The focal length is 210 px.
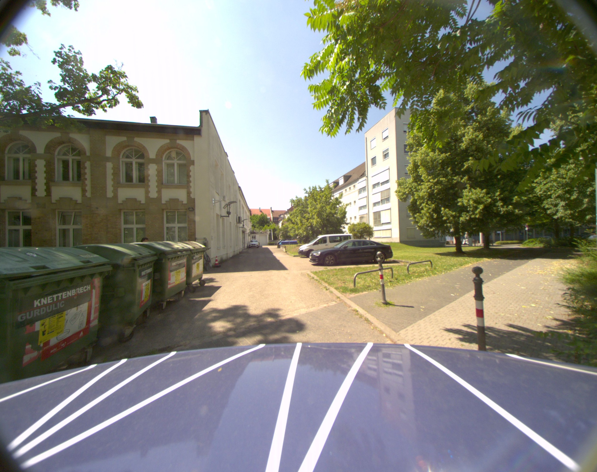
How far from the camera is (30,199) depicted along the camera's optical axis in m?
10.4

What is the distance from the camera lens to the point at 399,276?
7755 mm

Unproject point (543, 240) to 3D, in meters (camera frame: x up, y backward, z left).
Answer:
(-0.27, -21.74, -25.33)

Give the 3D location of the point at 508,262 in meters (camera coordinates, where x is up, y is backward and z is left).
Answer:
(-1.29, -11.17, -11.11)

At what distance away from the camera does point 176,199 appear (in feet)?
37.9

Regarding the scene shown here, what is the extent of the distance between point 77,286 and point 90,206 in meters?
11.9

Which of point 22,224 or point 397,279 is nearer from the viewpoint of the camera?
point 397,279

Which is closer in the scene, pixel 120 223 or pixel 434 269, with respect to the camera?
pixel 434 269

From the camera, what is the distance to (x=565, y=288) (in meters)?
3.42

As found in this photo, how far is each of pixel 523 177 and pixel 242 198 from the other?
33462mm

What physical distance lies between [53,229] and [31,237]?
2.94ft

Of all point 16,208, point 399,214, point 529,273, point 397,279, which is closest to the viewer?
point 397,279

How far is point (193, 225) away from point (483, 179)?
40.2 feet

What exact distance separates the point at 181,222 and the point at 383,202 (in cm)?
3014

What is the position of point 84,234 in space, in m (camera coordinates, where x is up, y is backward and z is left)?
(0.17, -10.73, 11.03)

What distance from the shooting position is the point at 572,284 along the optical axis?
11.0 feet

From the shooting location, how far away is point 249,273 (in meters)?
9.81

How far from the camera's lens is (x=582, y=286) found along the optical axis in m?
3.22

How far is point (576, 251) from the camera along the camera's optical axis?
14.0ft

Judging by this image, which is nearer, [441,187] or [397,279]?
[397,279]

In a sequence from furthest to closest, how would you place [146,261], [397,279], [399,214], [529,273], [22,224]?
[399,214] > [22,224] > [529,273] > [397,279] > [146,261]

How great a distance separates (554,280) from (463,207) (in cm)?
1199

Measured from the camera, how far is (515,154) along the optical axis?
6.93ft
